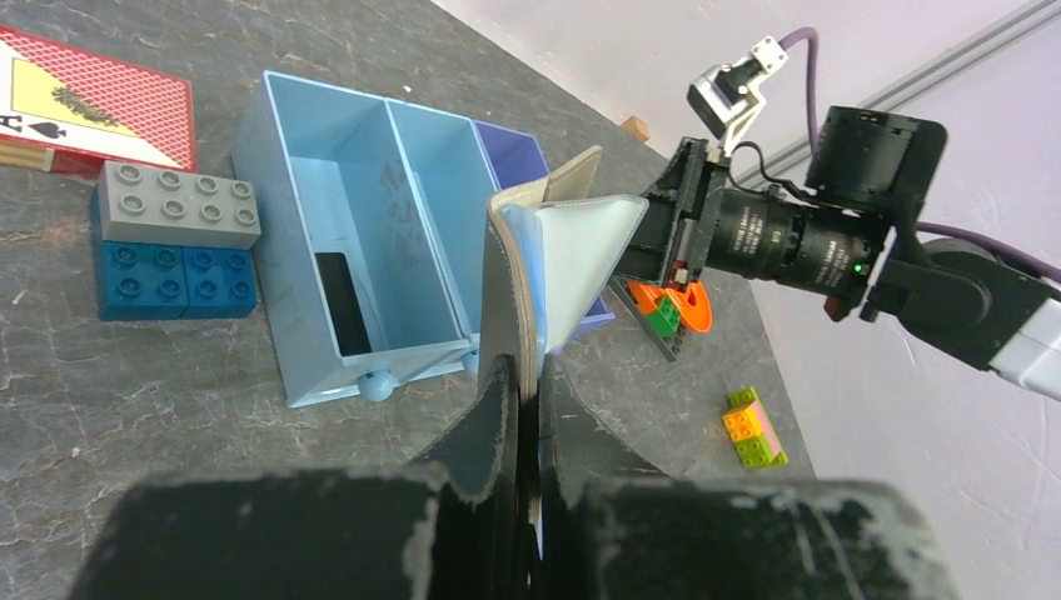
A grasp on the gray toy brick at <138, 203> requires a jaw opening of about 0.035 meters.
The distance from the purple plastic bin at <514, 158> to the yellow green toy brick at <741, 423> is 0.394 meters.
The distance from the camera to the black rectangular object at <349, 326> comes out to 0.329 meters.
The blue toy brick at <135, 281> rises 0.026 meters from the tabletop.
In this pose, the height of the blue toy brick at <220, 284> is 0.024 meters.
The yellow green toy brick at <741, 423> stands 0.032 meters high.
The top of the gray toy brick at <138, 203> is 0.042 meters above the tabletop.
